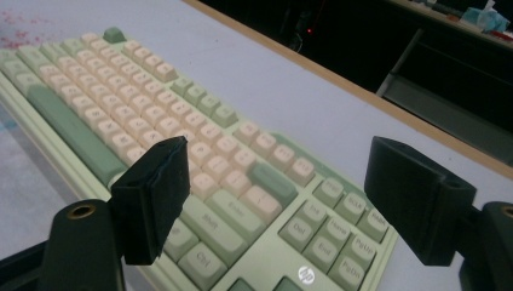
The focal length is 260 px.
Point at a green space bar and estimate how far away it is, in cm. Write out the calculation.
Pixel: (97, 155)
Edge pixels: (65, 140), (84, 123)
Size in the image = √((84 − 65)² + (140 − 123)²) = 25 px
Actual size ≈ 1.7 cm
Distance from the camera = focal length × actual size / size in the image = 260 × 1.7 / 25 = 17.7 cm
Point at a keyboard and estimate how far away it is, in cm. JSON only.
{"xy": [280, 228], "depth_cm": 17.5}
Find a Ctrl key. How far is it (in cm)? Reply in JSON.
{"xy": [200, 263], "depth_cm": 14.3}
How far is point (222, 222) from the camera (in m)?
0.163
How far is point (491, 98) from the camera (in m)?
1.307
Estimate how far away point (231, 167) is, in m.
0.198
